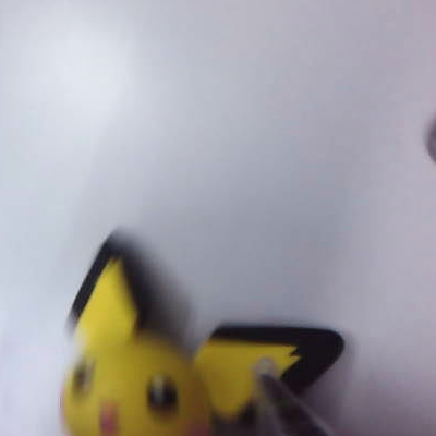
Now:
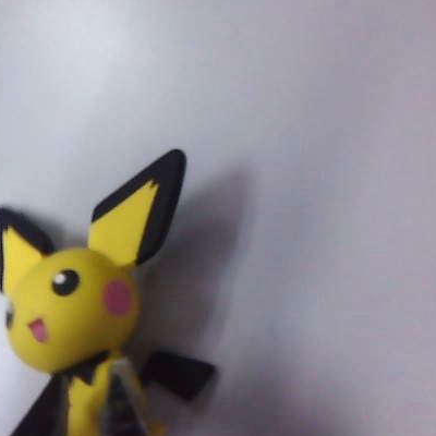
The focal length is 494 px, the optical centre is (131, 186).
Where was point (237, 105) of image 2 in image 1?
[191, 154]
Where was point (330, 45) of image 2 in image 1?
[277, 92]
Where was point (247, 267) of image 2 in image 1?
[207, 317]
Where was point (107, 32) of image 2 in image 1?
[69, 88]
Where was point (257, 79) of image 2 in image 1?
[210, 128]
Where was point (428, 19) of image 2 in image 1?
[369, 61]
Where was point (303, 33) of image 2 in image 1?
[251, 81]
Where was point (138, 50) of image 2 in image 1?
[98, 105]
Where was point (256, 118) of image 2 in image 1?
[210, 166]
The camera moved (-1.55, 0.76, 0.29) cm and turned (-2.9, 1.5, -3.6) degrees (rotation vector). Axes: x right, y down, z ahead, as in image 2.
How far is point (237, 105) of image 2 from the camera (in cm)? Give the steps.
In image 1: (191, 154)
Lens distortion: small
Corrected for the turn = (191, 154) rotated by (2.9, -1.5, 3.6) degrees = (181, 132)
Disparity in x = 181 − 237 = -56 px
Pixels from centre = 181 − 131 = 50 px
Depth = (focal length × move right − pixels from centre × move ahead) ÷ disparity = (494 × (-1.55) − 50 × 0.29) ÷ (-56) = (-765.7 − 14.5) ÷ (-56) = -780.2 ÷ (-56) = 13.9 cm
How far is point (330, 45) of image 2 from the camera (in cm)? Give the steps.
In image 1: (277, 92)
Lens distortion: small
Corrected for the turn = (277, 92) rotated by (2.9, -1.5, 3.6) degrees = (271, 76)
Disparity in x = 271 − 330 = -59 px
Pixels from centre = 271 − 131 = 140 px
Depth = (focal length × move right − pixels from centre × move ahead) ÷ disparity = (494 × (-1.55) − 140 × 0.29) ÷ (-59) = (-765.7 − 40.6) ÷ (-59) = -806.3 ÷ (-59) = 13.7 cm
